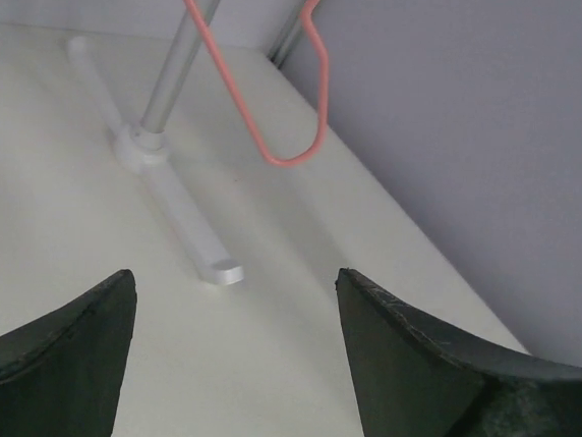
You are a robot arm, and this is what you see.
Distance (the surface at (290, 224), the surface at (373, 33)) (cm) ... 40.5
the surface at (522, 382) z-depth (cm) ... 5.7
nearest to cam (the surface at (200, 377)|the surface at (520, 217)) ... surface at (200, 377)
depth at the surface at (373, 33) (cm) ... 75.3
the surface at (218, 124) distance to camera (cm) ... 59.9
the surface at (290, 224) camera range (cm) ... 54.0
distance from camera to the surface at (125, 403) (cm) ... 30.3
Euclidean distance the surface at (520, 217) to the surface at (218, 124) (cm) ... 45.4
